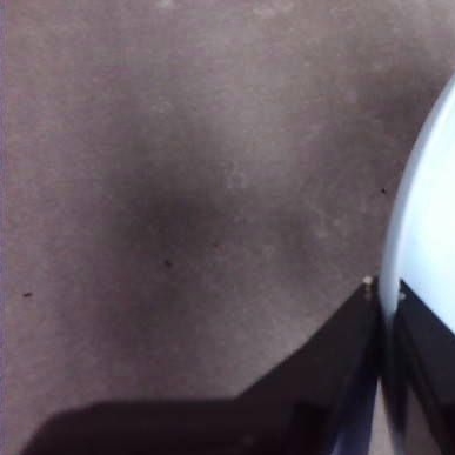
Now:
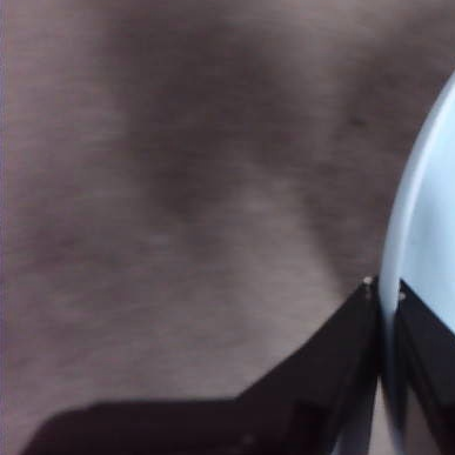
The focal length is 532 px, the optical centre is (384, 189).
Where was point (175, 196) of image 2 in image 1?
[273, 225]
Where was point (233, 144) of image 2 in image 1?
[309, 197]
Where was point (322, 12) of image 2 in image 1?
[365, 126]
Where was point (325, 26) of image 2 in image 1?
[366, 134]
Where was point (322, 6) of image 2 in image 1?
[365, 122]
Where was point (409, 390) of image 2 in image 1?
on the gripper
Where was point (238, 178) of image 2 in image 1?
[311, 217]
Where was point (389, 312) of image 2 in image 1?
on the gripper
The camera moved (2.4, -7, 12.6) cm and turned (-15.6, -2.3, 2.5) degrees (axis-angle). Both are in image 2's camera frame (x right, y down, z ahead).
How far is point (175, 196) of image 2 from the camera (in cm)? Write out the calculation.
Same point in image 1: (273, 225)
Lens distortion: small
Corrected for the turn = (273, 225) rotated by (15.6, 2.3, -2.5) degrees = (292, 83)
Parallax in x = 292 - 175 = 117 px
Pixels from centre = 292 - 384 = -92 px
Depth = (focal length * move right - pixels from centre * move ahead) / parallax = (532 * 2.4 - (-92) * 12.6) / 117 = (1276.8 - (-1159.2)) / 117 = 2436 / 117 = 20.8 cm
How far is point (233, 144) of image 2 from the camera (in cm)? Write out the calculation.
Same point in image 1: (309, 197)
Lens distortion: small
Corrected for the turn = (309, 197) rotated by (15.6, 2.3, -2.5) degrees = (326, 52)
Parallax in x = 326 - 233 = 93 px
Pixels from centre = 326 - 384 = -58 px
Depth = (focal length * move right - pixels from centre * move ahead) / parallax = (532 * 2.4 - (-58) * 12.6) / 93 = (1276.8 - (-730.8)) / 93 = 2007.6 / 93 = 21.6 cm
